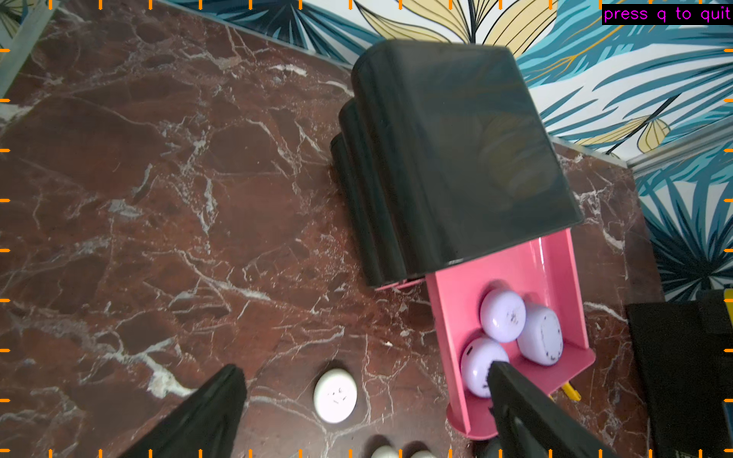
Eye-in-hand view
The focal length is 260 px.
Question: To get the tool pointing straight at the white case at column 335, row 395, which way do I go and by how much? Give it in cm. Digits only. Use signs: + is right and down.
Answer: -3.4, 19.7

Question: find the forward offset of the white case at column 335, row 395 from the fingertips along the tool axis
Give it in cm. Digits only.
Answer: 11.5

